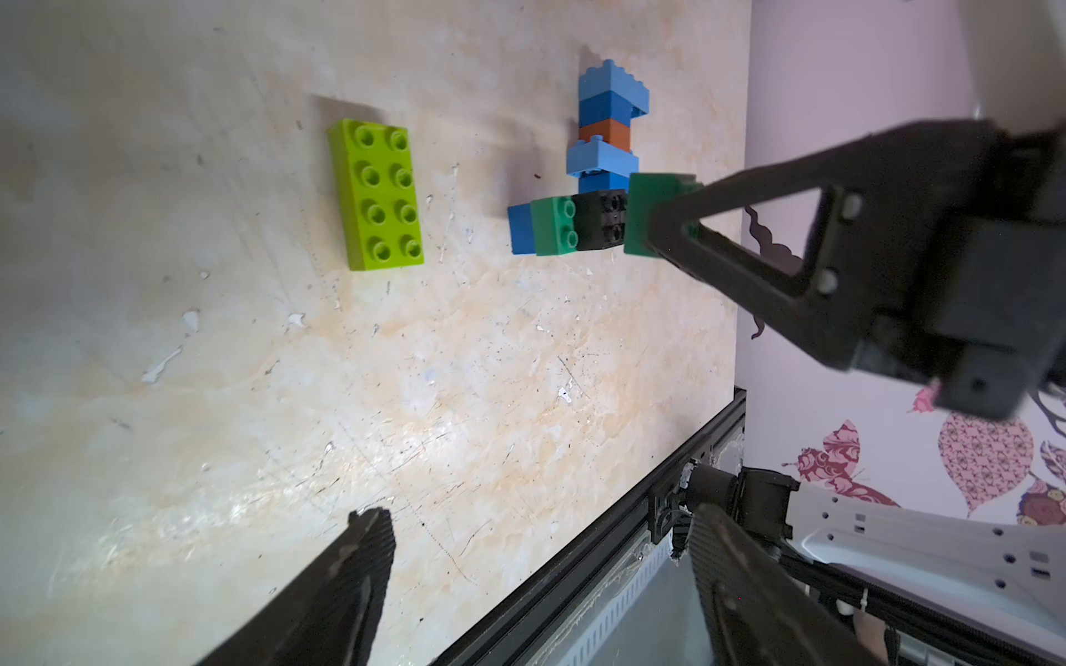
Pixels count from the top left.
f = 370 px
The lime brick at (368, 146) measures 36 mm across.
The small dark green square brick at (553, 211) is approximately 24 mm in width.
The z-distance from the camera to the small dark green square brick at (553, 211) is 214 mm.
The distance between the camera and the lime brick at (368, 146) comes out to 167 mm.
